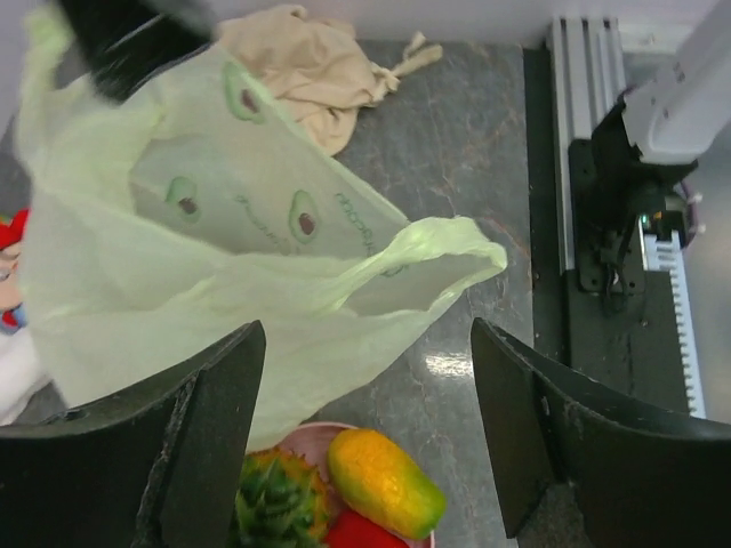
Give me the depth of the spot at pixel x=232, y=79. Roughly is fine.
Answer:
38 cm
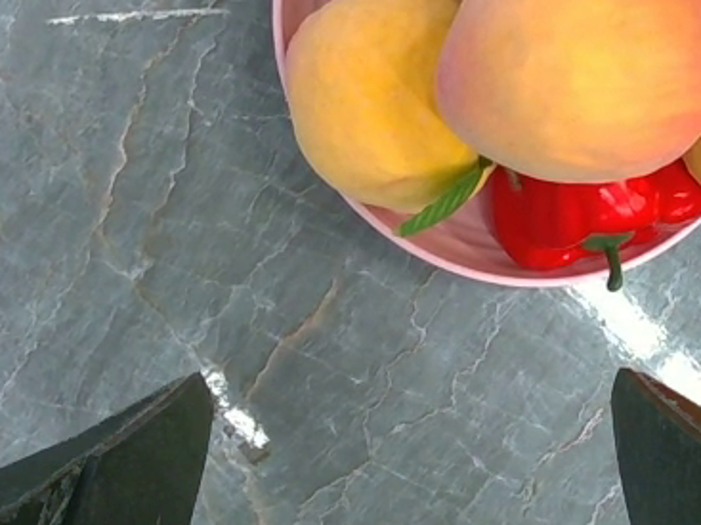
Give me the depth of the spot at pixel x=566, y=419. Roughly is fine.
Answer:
31 cm
